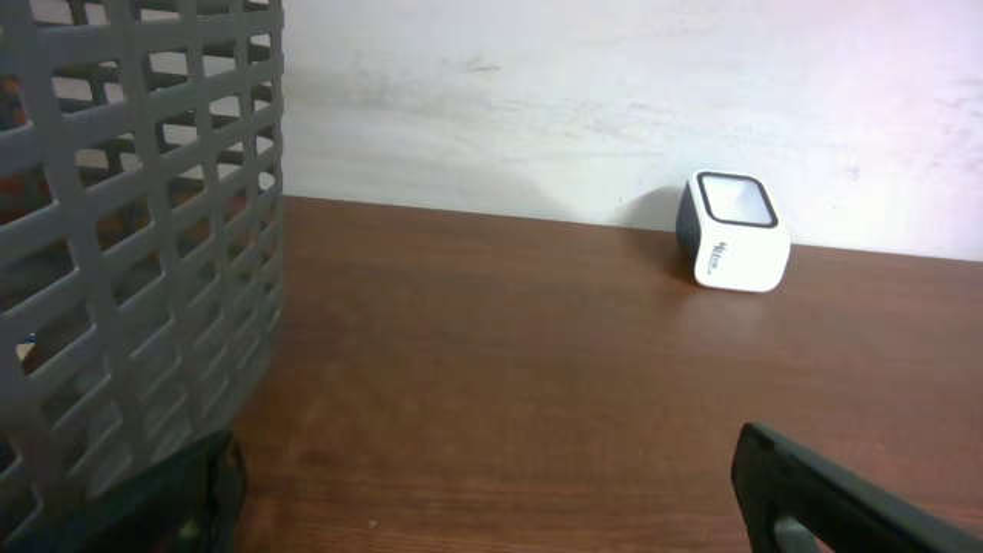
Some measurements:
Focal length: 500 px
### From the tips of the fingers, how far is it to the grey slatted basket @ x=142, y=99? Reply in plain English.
About 0.17 meters.

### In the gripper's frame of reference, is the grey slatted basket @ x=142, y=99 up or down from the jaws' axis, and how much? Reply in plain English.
It's 0.05 meters up.

